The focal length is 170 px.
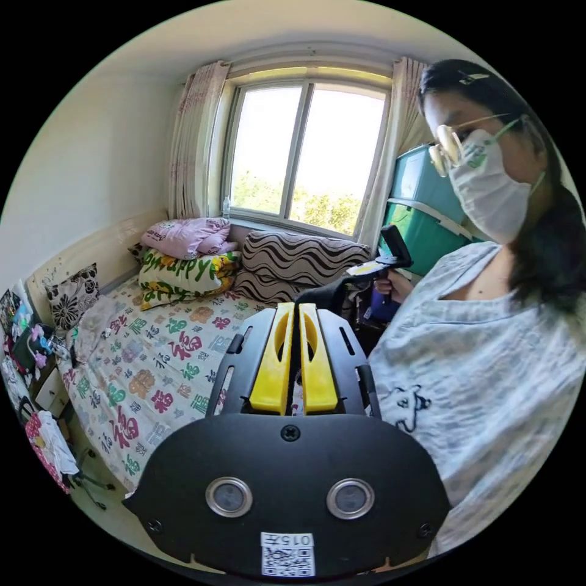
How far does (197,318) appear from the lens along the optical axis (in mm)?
1237

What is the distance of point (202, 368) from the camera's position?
92.5cm

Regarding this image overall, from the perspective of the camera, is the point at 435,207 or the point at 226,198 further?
the point at 226,198

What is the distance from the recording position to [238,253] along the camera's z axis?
5.329 feet

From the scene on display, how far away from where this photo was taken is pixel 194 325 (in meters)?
1.180

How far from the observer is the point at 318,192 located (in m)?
1.397

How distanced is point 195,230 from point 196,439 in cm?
161.0

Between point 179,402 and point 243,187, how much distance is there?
197.5 centimetres

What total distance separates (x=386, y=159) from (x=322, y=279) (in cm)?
98.3

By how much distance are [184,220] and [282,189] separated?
42.13 inches

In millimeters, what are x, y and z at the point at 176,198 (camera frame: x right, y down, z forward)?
(-1370, -1163, 1489)

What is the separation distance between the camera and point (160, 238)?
1.235 meters

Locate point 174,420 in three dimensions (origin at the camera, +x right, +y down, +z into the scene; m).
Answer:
(-0.636, 0.642, 0.636)

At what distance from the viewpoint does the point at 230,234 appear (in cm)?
160.0

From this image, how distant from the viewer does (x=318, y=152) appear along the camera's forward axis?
1.175 metres

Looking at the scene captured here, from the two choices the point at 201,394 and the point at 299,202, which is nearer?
the point at 201,394

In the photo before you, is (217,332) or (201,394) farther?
(217,332)
